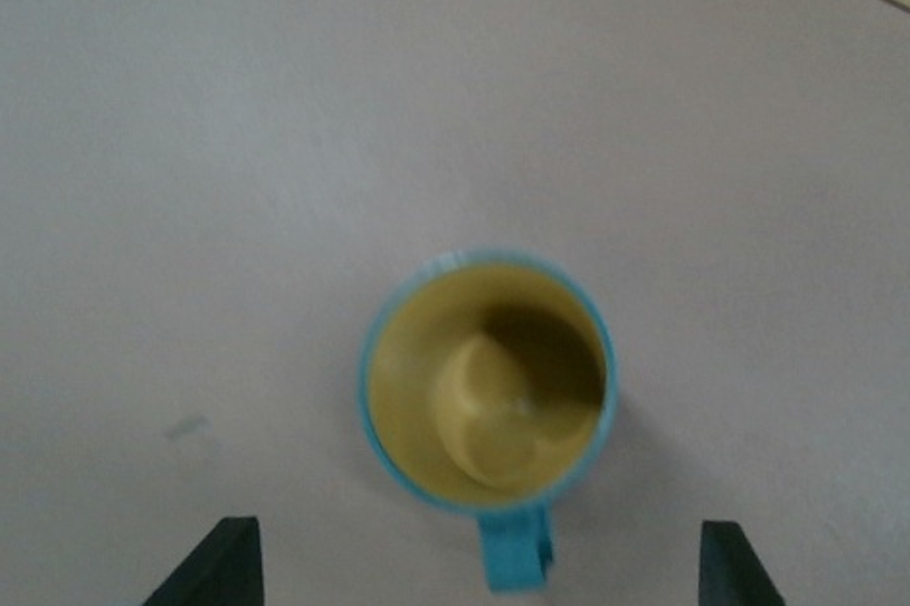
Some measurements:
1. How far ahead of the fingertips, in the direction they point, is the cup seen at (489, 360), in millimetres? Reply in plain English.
The forward offset of the cup seen at (489, 360) from the gripper's fingertips along the gripper's pointing direction is 167 millimetres.
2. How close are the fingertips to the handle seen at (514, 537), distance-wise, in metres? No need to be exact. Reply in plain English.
The distance separating the handle seen at (514, 537) from the fingertips is 0.07 metres.
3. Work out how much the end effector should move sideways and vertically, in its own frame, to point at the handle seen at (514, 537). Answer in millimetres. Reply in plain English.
The in-plane displacement from the gripper axis to the handle seen at (514, 537) amounts to 6 millimetres right and 22 millimetres down.
